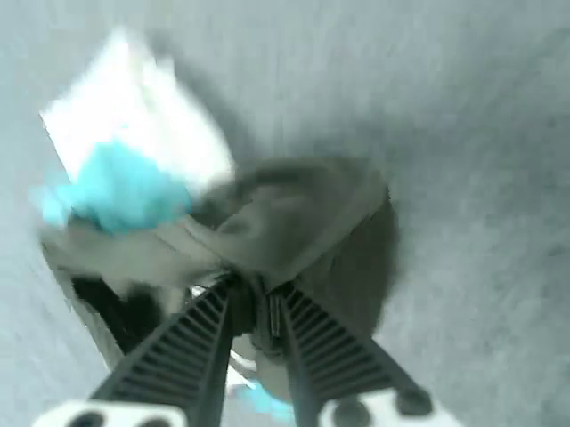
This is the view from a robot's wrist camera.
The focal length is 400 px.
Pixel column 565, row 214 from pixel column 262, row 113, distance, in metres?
0.215 meters
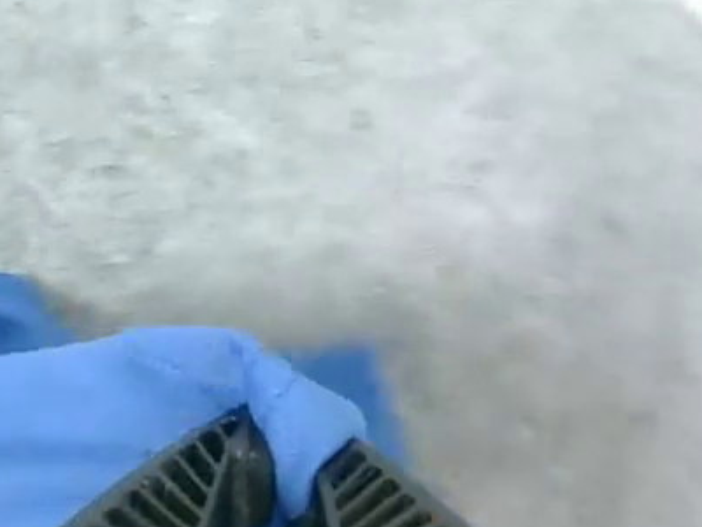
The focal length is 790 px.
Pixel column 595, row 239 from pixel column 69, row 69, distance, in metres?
0.196 meters
